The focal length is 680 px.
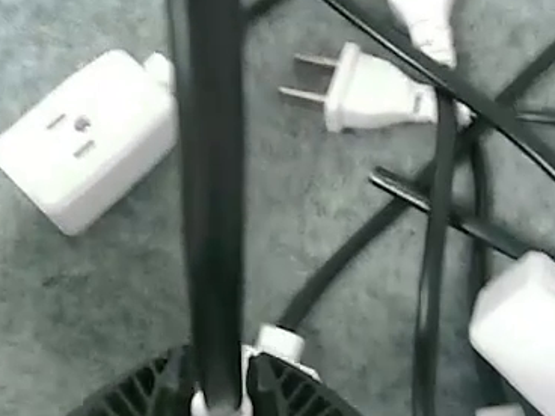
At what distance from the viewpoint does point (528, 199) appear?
0.19m

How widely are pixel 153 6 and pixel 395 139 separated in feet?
0.29

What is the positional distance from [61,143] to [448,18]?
117 millimetres

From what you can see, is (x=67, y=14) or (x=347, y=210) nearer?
(x=347, y=210)

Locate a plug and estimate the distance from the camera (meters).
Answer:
(370,92), 0.191 meters

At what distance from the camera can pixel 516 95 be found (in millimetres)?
191

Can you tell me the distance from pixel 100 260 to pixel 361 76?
0.09 m

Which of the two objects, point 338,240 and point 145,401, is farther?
point 338,240

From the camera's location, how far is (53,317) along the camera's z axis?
0.20 meters

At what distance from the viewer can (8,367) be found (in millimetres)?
198

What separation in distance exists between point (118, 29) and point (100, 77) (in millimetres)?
33

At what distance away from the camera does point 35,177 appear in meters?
0.19

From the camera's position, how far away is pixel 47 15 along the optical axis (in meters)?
0.23

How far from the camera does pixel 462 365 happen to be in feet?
0.59

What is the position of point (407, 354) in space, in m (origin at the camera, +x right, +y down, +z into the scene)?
(0.036, 0.040, 0.183)

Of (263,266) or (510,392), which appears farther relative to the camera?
(263,266)

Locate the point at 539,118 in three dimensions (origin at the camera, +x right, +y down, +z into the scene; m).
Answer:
(0.072, -0.025, 0.193)

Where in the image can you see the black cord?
[208,125]

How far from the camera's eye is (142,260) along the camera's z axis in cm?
20.0
